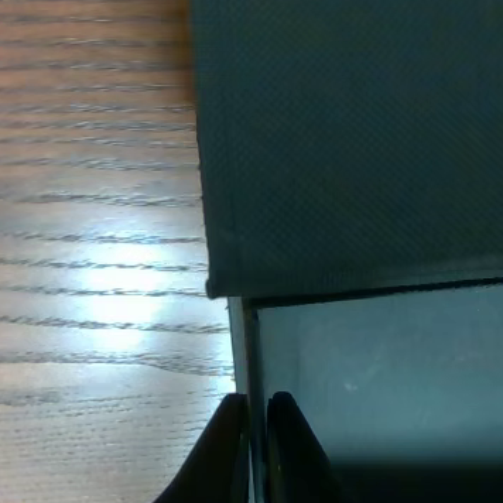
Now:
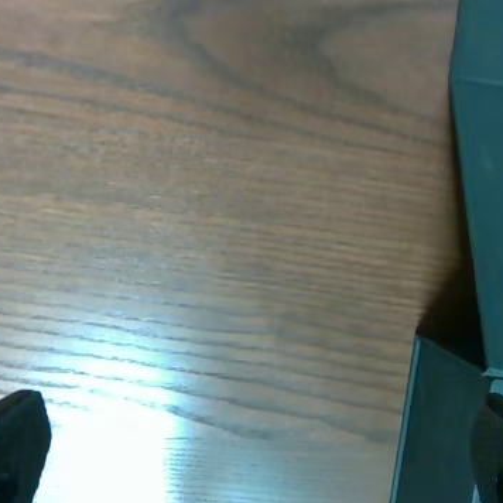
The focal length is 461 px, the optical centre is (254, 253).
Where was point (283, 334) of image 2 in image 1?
[6, 227]
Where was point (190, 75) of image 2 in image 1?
out of view
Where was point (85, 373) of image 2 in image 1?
out of view
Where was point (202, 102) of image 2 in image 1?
out of view
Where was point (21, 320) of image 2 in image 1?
out of view
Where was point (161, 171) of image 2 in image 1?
out of view
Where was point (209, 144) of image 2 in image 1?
out of view
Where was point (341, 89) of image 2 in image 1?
out of view
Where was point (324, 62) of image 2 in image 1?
out of view
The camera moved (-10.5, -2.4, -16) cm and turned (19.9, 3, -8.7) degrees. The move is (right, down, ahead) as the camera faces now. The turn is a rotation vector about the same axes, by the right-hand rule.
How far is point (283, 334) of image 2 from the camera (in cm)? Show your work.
Same point in image 1: (6, 227)
Lens distortion: small
Without the rotation = (6, 227) rotated by (-19.9, -3, 8.7) degrees = (-39, 350)
Parallax in x = -39 - 283 = -322 px
Pixels from centre = -39 - 254 = -293 px
Depth = (focal length * move right - pixels from centre * move ahead) / parallax = (461 * (-10.5) - (-293) * (-16)) / (-322) = (-4840.5 - 4688) / (-322) = -9528.5 / (-322) = 29.6 cm
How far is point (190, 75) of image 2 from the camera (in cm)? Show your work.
Same point in image 1: out of view, so can't triangulate
Depth by eye ~ 27.5 cm
